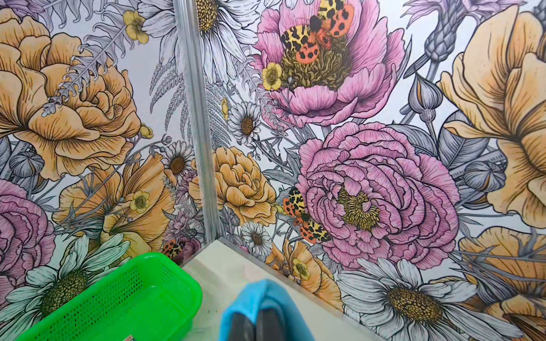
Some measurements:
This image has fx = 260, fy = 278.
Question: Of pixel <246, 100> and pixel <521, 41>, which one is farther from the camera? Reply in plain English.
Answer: Pixel <246, 100> sits farther back.

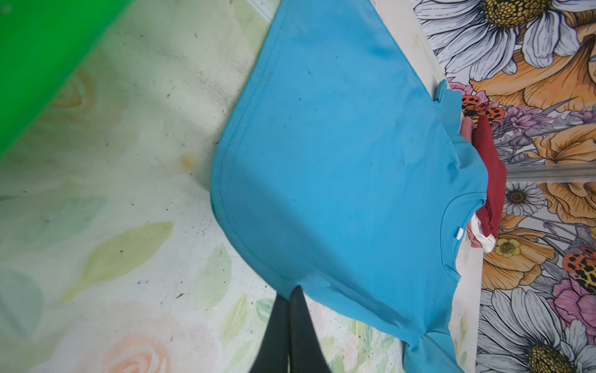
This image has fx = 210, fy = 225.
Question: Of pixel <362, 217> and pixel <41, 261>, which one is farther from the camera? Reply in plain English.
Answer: Pixel <362, 217> sits farther back.

